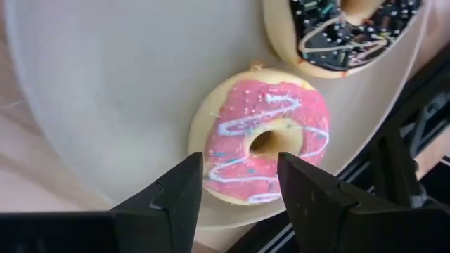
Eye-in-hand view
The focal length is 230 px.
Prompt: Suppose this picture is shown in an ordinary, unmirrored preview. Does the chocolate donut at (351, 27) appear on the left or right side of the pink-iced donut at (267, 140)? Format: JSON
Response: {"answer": "right"}

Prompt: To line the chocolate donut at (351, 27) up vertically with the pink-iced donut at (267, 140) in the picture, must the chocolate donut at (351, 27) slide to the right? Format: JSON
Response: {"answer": "no"}

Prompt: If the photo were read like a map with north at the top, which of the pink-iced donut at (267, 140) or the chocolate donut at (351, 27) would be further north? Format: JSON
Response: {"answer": "the chocolate donut"}

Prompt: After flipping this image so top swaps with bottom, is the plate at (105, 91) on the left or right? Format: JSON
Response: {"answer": "left"}

